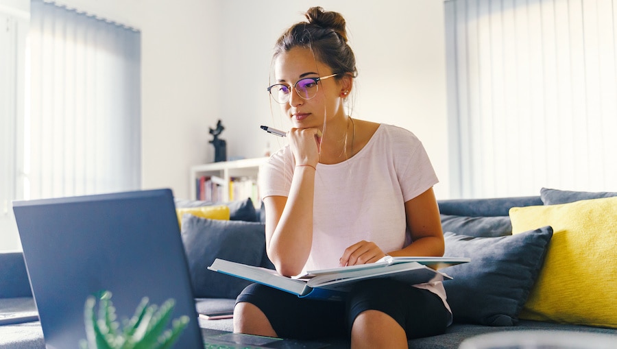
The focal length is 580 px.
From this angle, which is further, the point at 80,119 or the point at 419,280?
the point at 80,119

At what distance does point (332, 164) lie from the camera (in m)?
1.50

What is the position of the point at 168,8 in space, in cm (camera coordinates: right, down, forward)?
(-108, -128, 445)

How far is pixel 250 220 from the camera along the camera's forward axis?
276 centimetres

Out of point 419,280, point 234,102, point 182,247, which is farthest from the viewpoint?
point 234,102

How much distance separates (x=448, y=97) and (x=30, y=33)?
263 centimetres

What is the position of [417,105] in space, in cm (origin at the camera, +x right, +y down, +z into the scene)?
(70, -44, 373)

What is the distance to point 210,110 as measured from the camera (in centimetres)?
472

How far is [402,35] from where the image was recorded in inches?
150

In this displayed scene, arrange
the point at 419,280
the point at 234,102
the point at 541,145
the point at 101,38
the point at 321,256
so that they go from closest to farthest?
the point at 419,280 < the point at 321,256 < the point at 541,145 < the point at 101,38 < the point at 234,102

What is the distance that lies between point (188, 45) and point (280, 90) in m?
3.32

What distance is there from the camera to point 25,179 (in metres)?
3.57

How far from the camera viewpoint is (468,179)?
3.51 meters

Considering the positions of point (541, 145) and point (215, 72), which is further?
point (215, 72)

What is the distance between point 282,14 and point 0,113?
210 cm

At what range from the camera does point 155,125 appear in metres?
4.27

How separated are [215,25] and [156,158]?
1.32 metres

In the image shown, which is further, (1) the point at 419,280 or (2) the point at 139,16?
(2) the point at 139,16

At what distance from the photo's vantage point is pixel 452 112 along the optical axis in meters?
3.58

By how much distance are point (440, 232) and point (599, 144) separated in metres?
2.14

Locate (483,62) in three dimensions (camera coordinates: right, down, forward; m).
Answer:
(1.07, -0.69, 3.52)

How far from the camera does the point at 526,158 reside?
3357mm

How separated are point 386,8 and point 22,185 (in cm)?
260
